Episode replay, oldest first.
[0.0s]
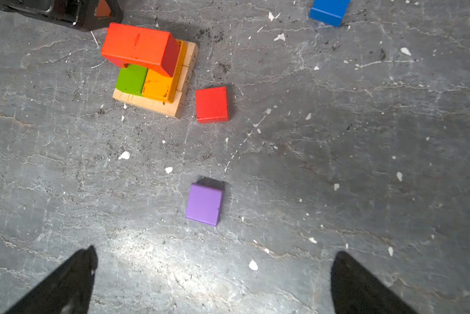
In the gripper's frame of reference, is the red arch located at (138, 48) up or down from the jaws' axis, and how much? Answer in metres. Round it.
up: 0.05 meters
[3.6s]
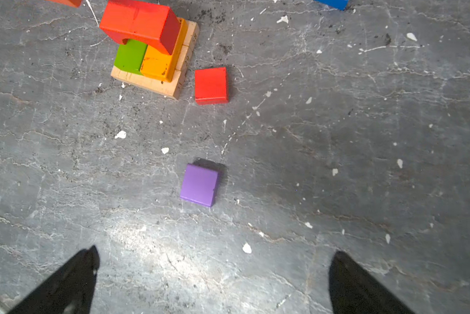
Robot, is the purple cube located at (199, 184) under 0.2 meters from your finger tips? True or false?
true
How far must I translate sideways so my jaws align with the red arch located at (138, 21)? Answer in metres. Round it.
left: 0.06 meters
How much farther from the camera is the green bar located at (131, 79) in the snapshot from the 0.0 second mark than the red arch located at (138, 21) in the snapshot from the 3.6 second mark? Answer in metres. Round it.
0.04 meters
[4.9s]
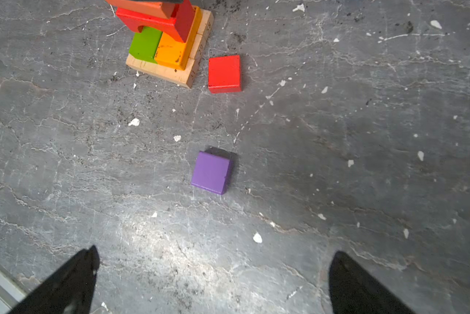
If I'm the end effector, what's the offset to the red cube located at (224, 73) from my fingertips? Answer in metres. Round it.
right: 0.01 meters, then up: 0.02 meters, then forward: 0.16 meters
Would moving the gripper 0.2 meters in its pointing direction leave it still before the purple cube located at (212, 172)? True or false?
false
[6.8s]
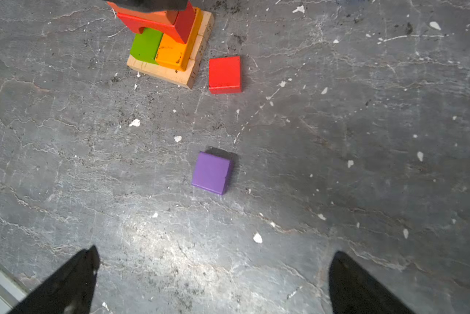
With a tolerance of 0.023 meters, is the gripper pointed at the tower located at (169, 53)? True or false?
false
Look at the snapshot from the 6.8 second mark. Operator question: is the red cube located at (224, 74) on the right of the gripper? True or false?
true
